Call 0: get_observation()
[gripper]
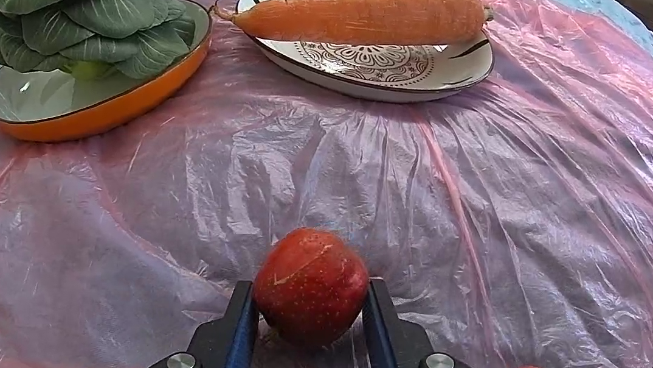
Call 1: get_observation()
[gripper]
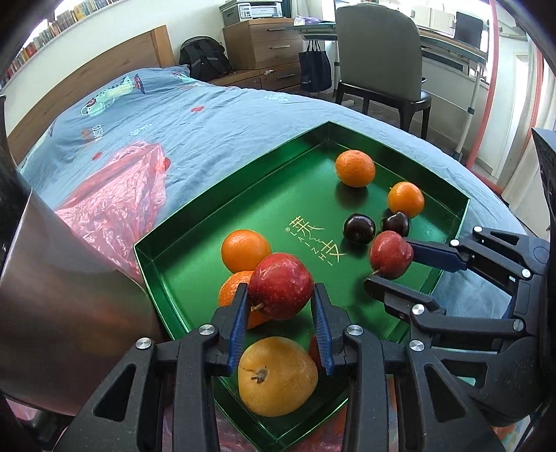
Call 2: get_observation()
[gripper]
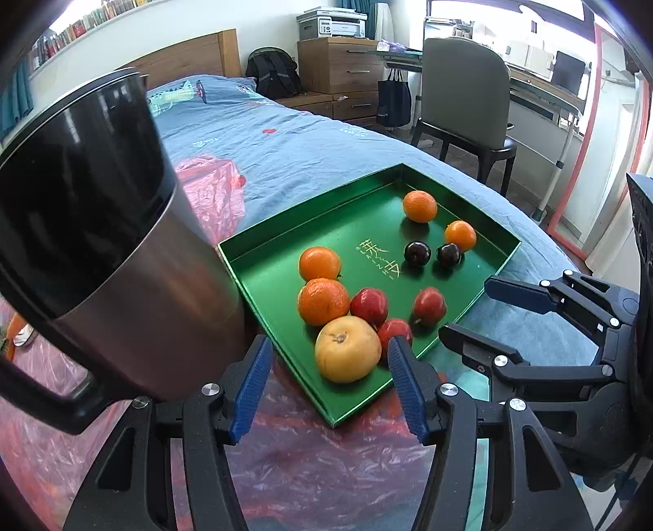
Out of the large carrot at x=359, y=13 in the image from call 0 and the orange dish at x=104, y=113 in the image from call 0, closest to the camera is the orange dish.
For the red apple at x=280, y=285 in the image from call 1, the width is 32 millimeters.
